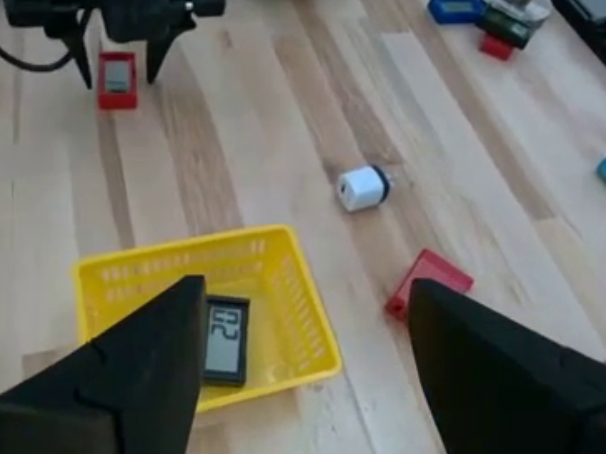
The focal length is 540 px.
Along the camera's viewing axis, point (192, 10) is 44.7 cm out.
In the depth comparison of point (476, 115) and point (298, 215), the closer one is point (298, 215).
In camera coordinates, point (270, 55) has a depth of 57.2 cm.
